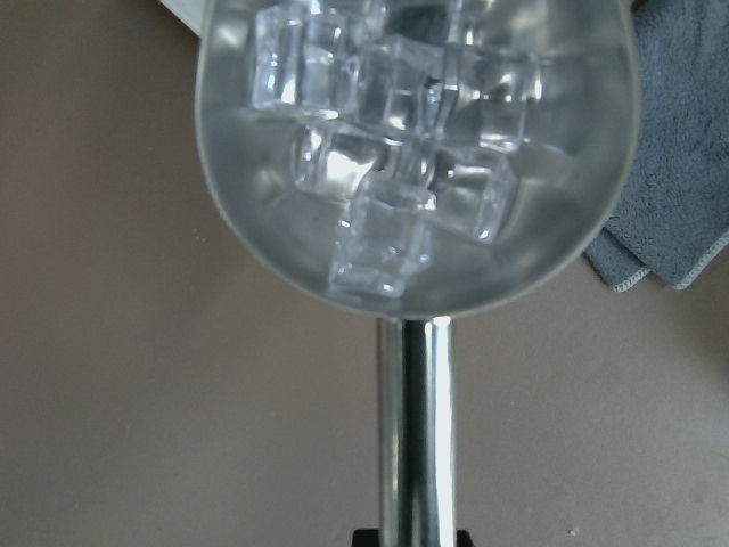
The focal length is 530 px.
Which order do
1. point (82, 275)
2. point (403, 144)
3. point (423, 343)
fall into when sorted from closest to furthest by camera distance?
point (423, 343), point (403, 144), point (82, 275)

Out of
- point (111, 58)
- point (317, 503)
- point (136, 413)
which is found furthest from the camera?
point (317, 503)

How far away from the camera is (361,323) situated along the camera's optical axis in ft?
0.992

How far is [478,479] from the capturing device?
334 millimetres

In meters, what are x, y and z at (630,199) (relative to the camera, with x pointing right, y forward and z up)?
(0.140, 0.279, 0.038)

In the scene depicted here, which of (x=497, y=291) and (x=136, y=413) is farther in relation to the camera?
(x=136, y=413)

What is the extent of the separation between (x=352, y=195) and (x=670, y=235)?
230mm

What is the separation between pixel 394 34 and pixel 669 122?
0.204 m

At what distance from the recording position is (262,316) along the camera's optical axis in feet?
0.980

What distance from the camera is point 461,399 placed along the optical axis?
1.043 feet

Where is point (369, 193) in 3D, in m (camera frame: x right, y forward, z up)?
(0.001, 0.128, 0.019)

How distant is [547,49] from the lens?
0.139 meters

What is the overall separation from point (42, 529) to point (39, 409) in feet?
0.280

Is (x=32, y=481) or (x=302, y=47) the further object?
(x=32, y=481)

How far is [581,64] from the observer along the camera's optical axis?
6.12 inches

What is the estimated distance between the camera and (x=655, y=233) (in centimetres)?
28.5

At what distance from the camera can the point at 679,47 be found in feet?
0.861

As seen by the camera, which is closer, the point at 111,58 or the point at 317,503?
the point at 111,58

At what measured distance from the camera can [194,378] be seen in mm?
307

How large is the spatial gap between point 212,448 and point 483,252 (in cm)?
25.0

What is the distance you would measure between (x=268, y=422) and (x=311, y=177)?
222 mm

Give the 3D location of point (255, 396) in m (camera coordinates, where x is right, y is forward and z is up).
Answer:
(-0.065, 0.312, -0.073)

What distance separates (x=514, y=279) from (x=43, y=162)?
0.251 m
